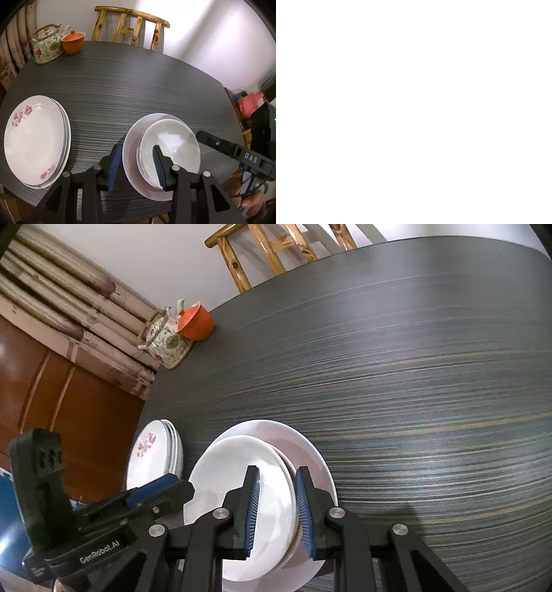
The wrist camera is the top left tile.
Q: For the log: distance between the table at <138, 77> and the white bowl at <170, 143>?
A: Approximately 21.6 centimeters
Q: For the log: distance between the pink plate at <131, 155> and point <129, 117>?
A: Approximately 10.9 centimeters
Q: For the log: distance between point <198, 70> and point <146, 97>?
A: Approximately 45.9 centimeters
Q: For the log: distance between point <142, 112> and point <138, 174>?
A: Approximately 15.2 centimeters
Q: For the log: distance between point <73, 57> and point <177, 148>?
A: Approximately 40.3 centimeters
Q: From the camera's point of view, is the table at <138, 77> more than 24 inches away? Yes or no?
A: No
